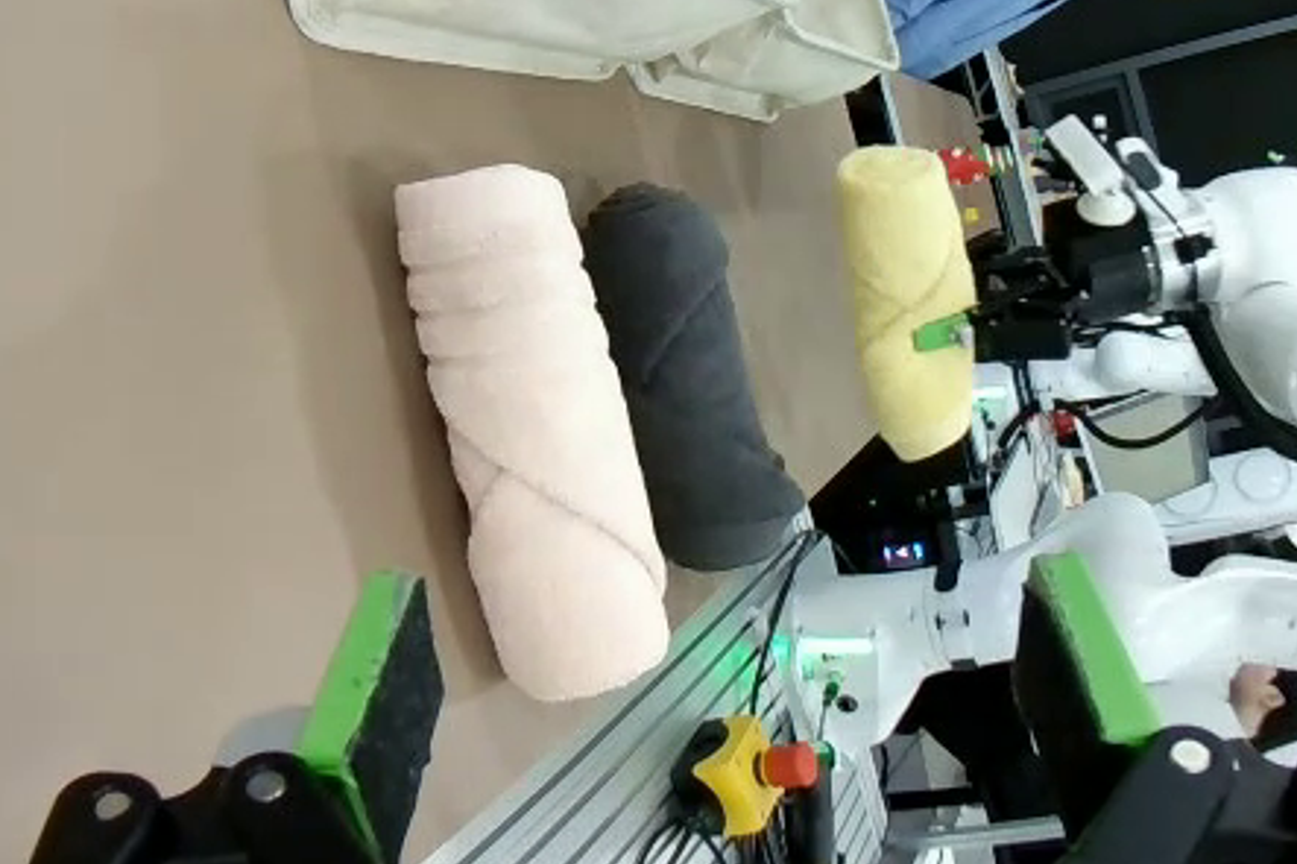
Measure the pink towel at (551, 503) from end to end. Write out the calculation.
Actual size: about 21.1 cm
Opposite edges: (471, 175), (598, 692)
Size in pixels = sqrt((598 - 471)^2 + (692 - 175)^2) = 532 px
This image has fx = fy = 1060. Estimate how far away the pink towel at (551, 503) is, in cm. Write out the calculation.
Depth = focal length * actual size / size in pixels = 1060 * 21.1 / 532 = 42.0 cm
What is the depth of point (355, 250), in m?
0.411
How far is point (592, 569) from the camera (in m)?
0.401
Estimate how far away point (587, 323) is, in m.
0.429
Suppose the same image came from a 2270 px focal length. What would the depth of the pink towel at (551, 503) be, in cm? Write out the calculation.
Depth = focal length * actual size / size in pixels = 2270 * 21.1 / 532 = 90.0 cm
